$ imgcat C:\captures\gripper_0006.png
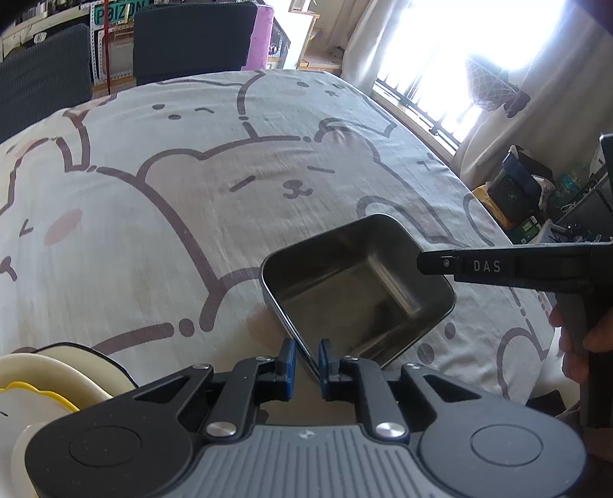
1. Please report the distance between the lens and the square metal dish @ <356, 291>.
It's about 22.8 cm away.
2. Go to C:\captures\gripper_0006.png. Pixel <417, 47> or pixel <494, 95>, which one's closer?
Pixel <494, 95> is closer to the camera.
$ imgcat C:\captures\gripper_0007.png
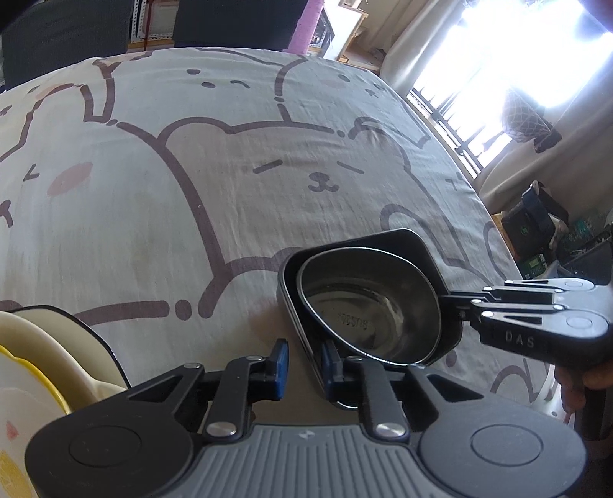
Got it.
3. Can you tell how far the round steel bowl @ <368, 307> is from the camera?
Around 21.0 cm.
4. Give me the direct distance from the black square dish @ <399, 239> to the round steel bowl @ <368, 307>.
Around 5.6 cm.
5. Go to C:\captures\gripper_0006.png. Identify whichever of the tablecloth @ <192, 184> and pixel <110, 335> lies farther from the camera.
The tablecloth @ <192, 184> is the more distant one.
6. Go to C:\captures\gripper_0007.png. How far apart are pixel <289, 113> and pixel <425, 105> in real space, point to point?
Close to 261.1 cm.
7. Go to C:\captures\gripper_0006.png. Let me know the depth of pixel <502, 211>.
That's 143.0 cm.
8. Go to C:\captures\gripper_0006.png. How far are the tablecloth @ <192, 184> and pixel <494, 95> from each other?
Somewhere around 167.2 cm.
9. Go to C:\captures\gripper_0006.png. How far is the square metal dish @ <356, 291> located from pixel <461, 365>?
Around 14.2 cm, point to point.
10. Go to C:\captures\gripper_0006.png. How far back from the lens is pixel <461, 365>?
Somewhere near 25.1 cm.
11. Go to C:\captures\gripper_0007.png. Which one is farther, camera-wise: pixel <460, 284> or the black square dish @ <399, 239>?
Pixel <460, 284> is further away.
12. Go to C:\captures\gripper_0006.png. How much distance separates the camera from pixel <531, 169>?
The depth is 124.4 cm.
